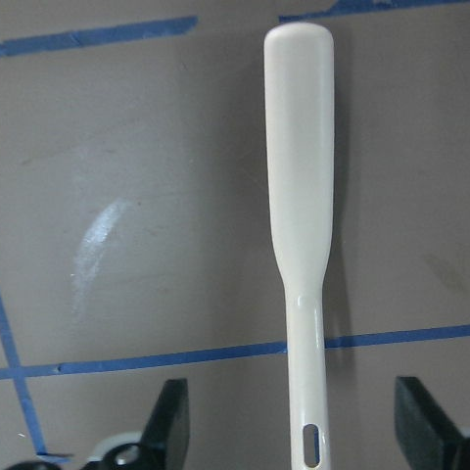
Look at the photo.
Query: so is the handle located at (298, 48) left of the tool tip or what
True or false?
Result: False
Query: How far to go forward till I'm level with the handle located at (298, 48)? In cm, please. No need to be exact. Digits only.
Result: 11
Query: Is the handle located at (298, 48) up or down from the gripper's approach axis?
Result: up
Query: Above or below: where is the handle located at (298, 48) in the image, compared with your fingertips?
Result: Above
